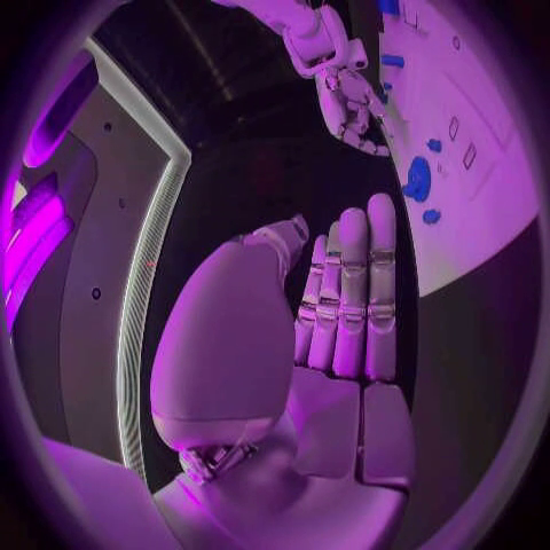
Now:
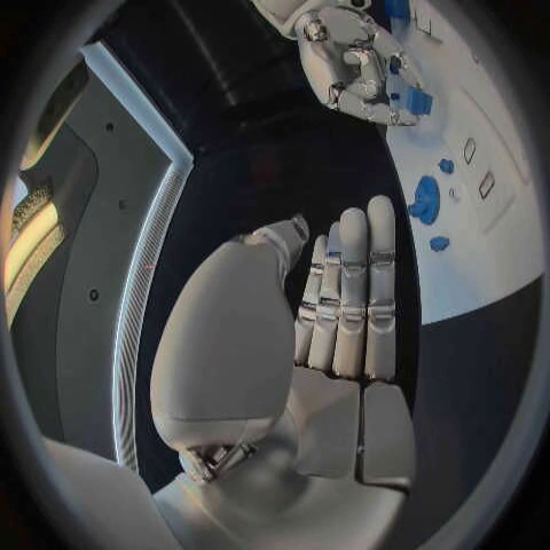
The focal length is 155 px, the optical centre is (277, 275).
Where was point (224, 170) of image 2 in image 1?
[222, 165]
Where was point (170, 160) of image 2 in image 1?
[168, 158]
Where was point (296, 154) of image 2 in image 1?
[294, 146]
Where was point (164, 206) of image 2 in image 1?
[163, 204]
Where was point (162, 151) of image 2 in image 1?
[160, 149]
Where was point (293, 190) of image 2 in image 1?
[292, 182]
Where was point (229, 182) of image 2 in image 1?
[228, 177]
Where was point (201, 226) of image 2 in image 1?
[201, 221]
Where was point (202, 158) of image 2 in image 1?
[200, 154]
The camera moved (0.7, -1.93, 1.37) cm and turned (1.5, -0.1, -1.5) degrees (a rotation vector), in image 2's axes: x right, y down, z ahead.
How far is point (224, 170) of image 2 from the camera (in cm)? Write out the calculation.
Match in image 1: (222, 165)
Lens distortion: too large to triangulate
Depth ≈ 111.5 cm
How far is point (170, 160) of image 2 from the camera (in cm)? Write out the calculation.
Match in image 1: (168, 158)
Lens distortion: too large to triangulate
Depth ≈ 133.6 cm
